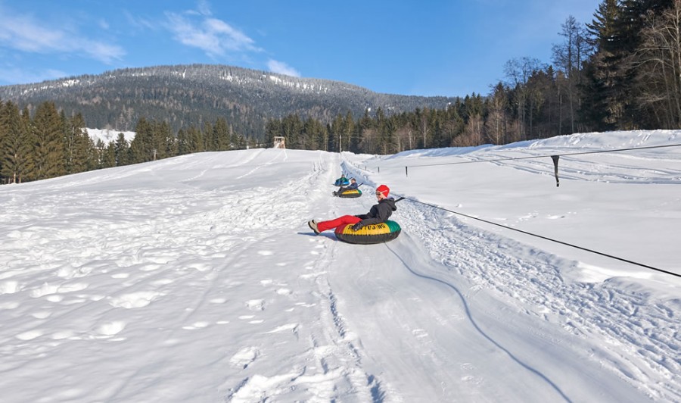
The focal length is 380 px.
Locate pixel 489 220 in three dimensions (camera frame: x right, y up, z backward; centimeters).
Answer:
(326, -40, -819)

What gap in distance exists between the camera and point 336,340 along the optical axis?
3.46 m

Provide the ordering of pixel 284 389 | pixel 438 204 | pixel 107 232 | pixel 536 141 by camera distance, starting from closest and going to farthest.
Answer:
pixel 284 389, pixel 107 232, pixel 438 204, pixel 536 141

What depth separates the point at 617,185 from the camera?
11578 millimetres

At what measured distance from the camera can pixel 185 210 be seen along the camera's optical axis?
1150cm

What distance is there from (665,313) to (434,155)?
33.8 metres

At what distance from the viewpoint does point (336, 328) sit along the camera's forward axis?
3719 millimetres

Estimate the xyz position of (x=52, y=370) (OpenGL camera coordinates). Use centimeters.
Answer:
(-216, -127, -282)

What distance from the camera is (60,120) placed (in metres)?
46.9

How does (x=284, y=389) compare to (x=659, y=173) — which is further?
(x=659, y=173)

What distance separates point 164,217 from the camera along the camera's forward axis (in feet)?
33.2

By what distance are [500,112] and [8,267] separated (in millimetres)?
55358

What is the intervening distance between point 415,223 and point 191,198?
955 cm

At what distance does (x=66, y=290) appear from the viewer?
477 cm

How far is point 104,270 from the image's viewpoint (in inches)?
221

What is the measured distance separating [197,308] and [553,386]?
3526mm

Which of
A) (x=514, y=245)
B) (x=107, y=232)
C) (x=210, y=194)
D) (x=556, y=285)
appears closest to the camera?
(x=556, y=285)

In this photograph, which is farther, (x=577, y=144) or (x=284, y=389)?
(x=577, y=144)

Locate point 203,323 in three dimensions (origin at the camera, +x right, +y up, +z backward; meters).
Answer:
(-1.40, -1.25, -3.86)

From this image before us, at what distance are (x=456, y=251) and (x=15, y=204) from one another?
13.8 metres

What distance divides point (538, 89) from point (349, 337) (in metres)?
61.1

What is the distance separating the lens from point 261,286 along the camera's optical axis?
506 cm

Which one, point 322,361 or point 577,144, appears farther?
point 577,144
